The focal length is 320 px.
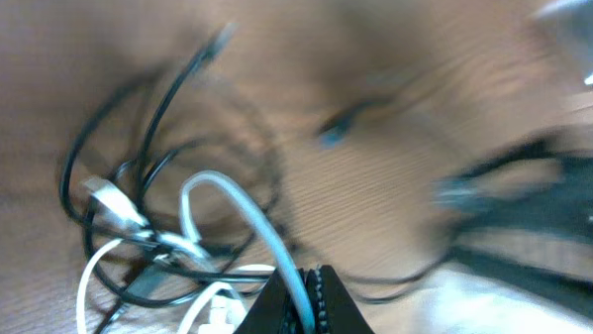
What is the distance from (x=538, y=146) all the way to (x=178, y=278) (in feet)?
0.754

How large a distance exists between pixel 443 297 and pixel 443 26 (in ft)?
1.160

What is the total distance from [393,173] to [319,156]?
0.307 ft

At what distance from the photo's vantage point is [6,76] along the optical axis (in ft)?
0.601

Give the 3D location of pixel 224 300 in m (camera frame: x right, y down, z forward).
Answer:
(-0.047, 0.087, 0.208)

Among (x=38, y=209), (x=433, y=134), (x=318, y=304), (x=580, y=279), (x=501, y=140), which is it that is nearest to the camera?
(x=318, y=304)

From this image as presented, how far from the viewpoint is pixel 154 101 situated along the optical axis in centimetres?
22.2

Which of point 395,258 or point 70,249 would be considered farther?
point 395,258

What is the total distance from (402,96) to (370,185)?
121mm

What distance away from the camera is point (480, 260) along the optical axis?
11.8 centimetres

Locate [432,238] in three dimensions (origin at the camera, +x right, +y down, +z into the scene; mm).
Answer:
(147, 77, 343)

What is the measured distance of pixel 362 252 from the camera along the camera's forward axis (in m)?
0.290

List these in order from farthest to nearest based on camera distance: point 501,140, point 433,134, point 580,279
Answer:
1. point 501,140
2. point 433,134
3. point 580,279

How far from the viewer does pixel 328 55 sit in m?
0.315

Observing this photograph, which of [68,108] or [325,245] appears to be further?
[325,245]

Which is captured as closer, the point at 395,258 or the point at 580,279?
the point at 580,279

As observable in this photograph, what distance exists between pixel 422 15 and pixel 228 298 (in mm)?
411

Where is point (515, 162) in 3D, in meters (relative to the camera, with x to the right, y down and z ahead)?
(0.127, -0.003, 0.181)

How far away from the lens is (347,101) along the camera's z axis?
1.041 feet

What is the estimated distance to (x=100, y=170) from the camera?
19.8 cm

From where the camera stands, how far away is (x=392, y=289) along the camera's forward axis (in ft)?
0.987

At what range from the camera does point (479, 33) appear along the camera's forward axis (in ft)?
1.625

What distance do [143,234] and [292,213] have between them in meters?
0.110
